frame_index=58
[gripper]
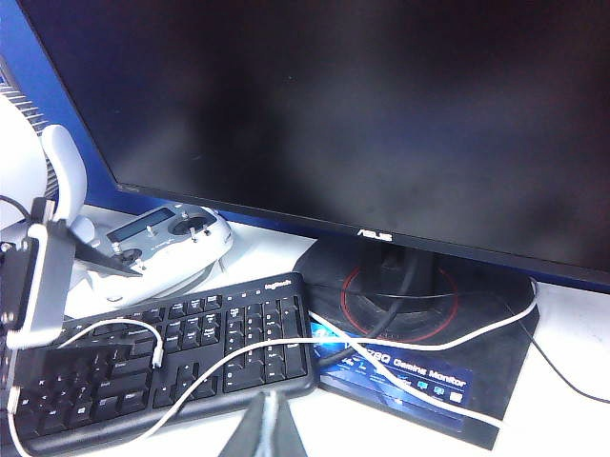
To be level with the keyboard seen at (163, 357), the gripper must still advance 0.233 meters.
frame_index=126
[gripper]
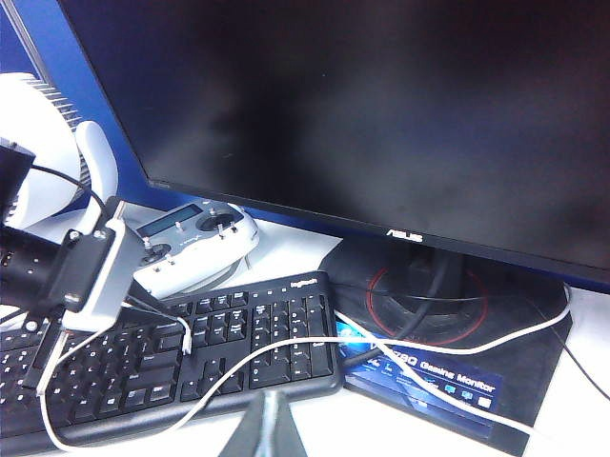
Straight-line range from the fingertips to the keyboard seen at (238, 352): 0.344 meters.
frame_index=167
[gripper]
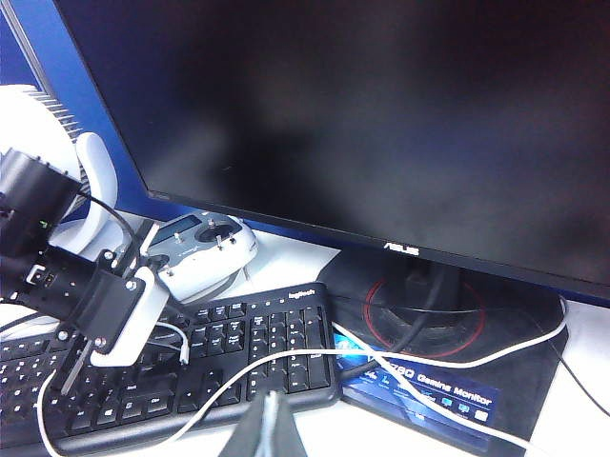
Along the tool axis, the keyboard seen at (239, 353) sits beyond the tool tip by 0.239 meters.
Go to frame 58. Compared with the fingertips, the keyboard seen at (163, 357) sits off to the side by 0.141 meters left.
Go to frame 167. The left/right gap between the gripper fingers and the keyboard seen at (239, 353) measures 0.067 meters left.
